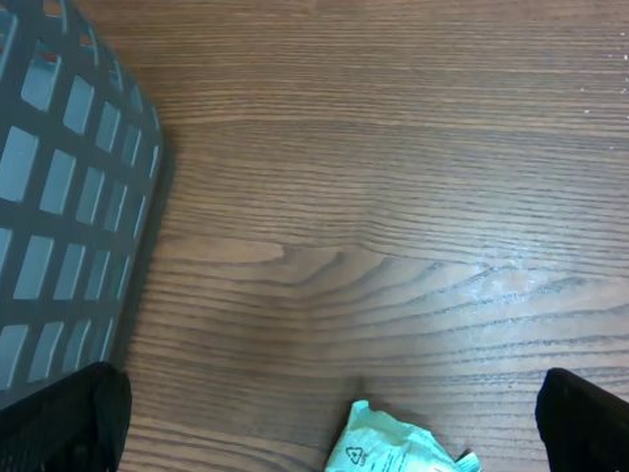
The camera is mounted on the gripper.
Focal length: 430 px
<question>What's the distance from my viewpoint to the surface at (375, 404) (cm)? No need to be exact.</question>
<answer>Approximately 26cm.</answer>
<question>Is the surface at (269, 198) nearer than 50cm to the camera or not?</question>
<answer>yep</answer>
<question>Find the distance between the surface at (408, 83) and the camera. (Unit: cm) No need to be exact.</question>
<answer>Around 29cm.</answer>
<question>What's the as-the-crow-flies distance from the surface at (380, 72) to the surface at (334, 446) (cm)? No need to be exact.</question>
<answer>approx 24cm</answer>
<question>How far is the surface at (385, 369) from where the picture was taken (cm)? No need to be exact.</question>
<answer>26cm or so.</answer>
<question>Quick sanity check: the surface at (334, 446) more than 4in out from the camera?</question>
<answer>yep</answer>
